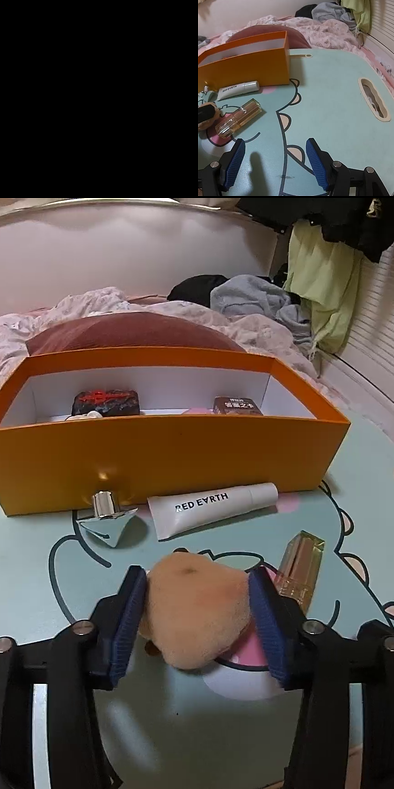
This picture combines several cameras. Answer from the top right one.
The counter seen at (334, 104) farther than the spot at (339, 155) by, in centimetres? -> about 5.6 cm
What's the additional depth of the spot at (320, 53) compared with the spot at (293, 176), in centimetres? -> about 19.9 cm
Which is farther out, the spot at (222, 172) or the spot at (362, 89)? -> the spot at (362, 89)
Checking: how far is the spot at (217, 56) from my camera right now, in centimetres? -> about 27.3 cm
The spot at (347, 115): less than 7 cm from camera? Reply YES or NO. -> NO
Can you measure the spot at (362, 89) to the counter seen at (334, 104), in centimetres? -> about 7.3 cm
